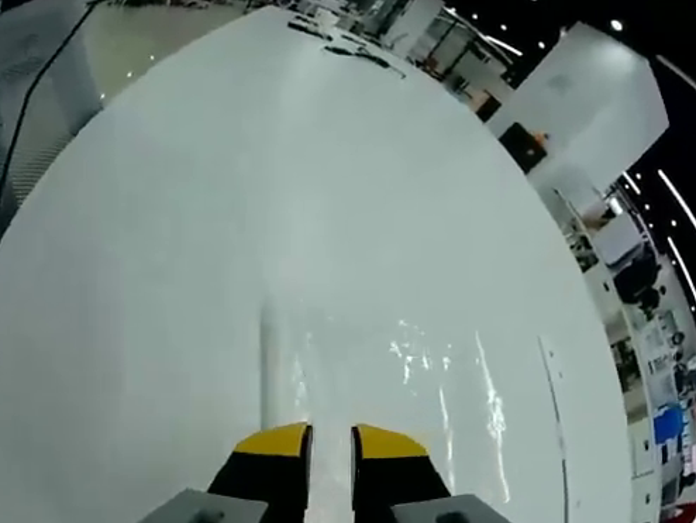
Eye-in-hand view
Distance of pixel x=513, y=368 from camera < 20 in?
yes
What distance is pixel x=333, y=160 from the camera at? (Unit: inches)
about 12.4 in
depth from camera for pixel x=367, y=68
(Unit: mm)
about 725 mm
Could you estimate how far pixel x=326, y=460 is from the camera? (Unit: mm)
about 139 mm
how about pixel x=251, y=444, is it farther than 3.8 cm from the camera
yes
